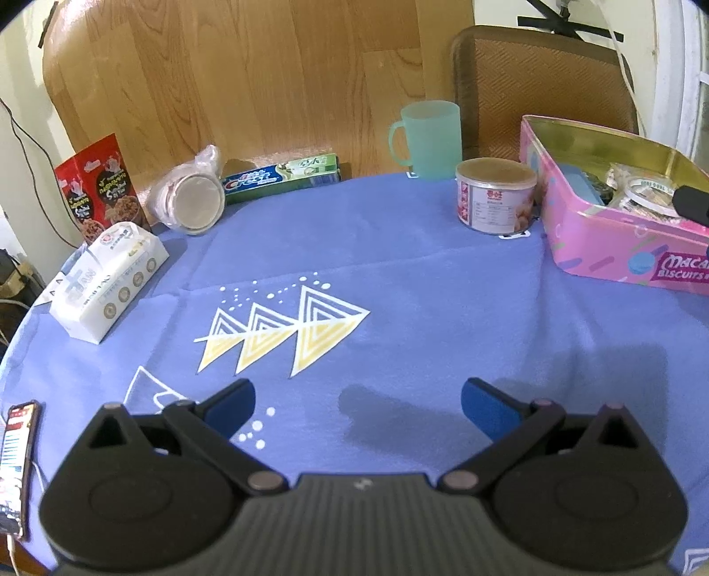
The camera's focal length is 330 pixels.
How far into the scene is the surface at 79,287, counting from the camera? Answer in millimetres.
The depth is 260 mm.
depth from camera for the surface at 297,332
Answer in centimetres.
The depth is 24.3 cm.
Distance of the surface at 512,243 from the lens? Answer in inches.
I'd estimate 10.8 in.
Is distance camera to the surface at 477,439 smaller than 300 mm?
Yes.
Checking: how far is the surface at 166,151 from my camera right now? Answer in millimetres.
Maybe 461 mm.
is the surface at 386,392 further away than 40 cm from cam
No.
